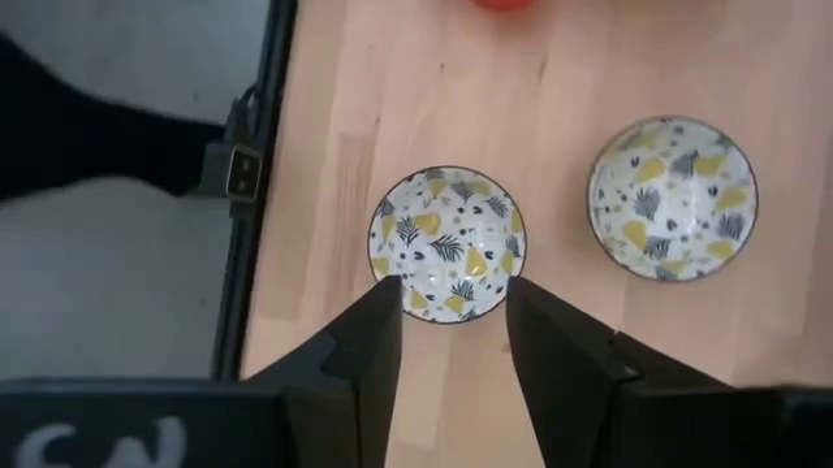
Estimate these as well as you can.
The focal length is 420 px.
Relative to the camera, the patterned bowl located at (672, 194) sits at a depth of 35.5 centimeters.
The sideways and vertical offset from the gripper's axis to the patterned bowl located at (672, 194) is 20.8 centimeters to the right and 3.6 centimeters down.
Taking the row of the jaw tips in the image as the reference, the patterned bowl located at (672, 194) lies above it.
